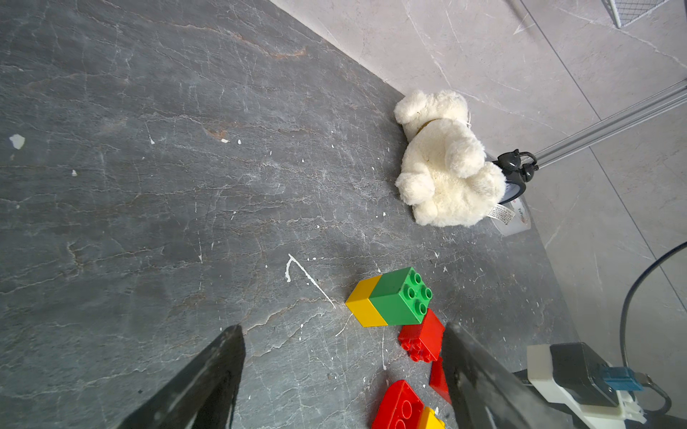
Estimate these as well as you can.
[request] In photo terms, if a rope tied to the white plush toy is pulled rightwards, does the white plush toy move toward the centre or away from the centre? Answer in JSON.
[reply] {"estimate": "away from the centre"}
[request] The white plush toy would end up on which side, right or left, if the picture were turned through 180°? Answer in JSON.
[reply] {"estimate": "left"}
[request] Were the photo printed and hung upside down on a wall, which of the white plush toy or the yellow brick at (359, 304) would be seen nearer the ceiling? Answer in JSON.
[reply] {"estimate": "the yellow brick"}
